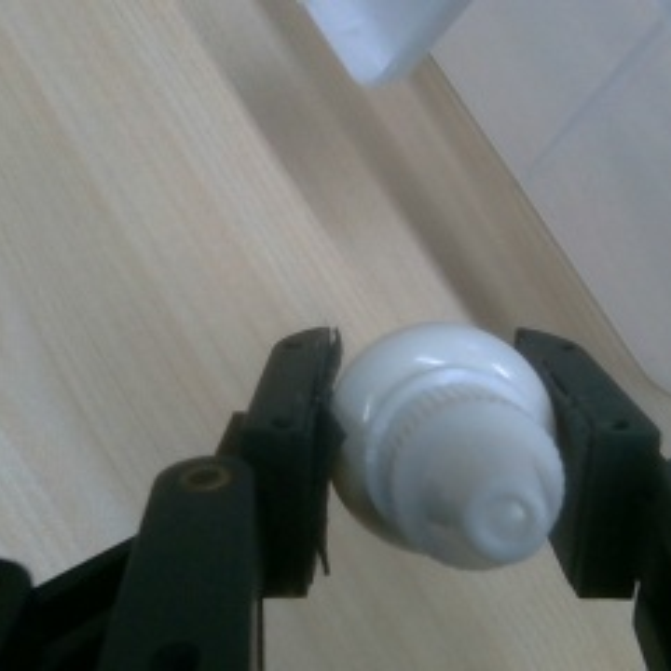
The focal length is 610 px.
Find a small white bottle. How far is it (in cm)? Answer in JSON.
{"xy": [445, 468], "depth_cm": 6.8}
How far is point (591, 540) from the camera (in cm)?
7.5
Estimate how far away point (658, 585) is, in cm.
6.8
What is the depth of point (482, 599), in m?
0.172
